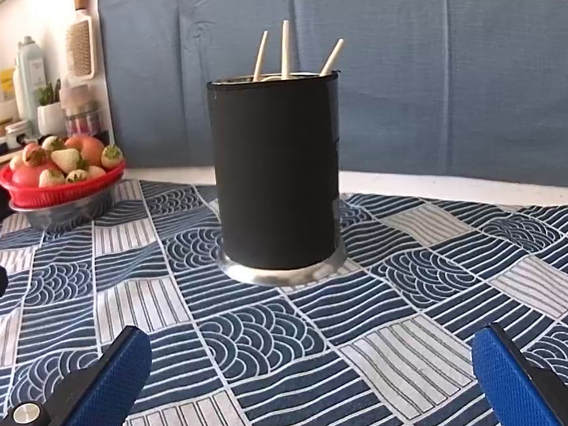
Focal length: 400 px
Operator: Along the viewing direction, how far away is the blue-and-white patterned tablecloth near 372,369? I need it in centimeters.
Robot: 23.1
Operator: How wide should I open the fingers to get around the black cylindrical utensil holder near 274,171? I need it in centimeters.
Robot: 9.7
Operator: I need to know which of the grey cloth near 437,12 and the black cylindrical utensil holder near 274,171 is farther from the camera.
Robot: grey cloth
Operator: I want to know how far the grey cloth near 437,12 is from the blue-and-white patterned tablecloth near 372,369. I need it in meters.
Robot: 0.432
